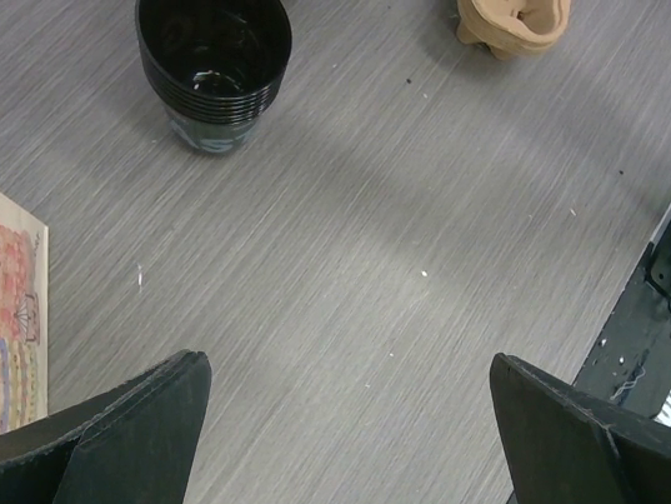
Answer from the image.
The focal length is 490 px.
If the robot was trying to centre the tan pulp tray near (512, 25), did its aim overshoot to the left?

Yes.

Taking min over x of the image's centre point and the cup, which would be picked, the centre or the object?

The object.

